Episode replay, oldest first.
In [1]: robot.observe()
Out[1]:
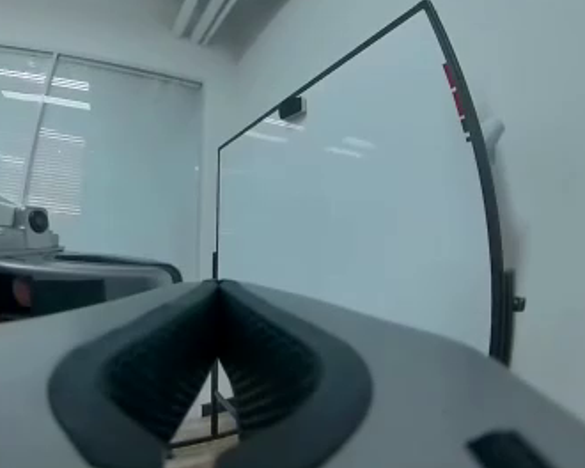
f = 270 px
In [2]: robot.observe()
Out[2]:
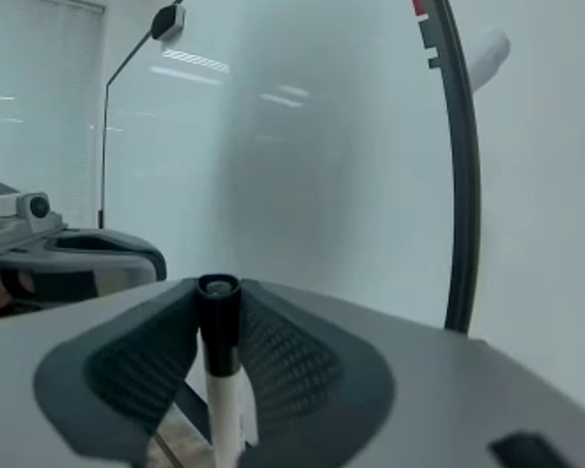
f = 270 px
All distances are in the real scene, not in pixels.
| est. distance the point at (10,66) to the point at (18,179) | 622 mm |
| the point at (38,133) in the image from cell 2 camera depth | 901 mm |
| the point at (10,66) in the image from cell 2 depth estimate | 671 mm |
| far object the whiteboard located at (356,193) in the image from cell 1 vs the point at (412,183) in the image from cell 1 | the whiteboard located at (356,193) in the image from cell 1 |
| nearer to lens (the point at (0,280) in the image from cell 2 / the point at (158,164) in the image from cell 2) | the point at (0,280) in the image from cell 2 |
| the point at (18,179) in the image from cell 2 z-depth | 888 mm |
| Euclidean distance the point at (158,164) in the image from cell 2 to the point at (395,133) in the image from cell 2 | 513 mm |
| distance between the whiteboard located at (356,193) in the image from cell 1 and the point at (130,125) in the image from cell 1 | 1494 mm |
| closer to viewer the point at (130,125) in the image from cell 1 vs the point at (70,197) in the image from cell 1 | the point at (70,197) in the image from cell 1 |
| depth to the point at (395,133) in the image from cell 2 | 234 mm |
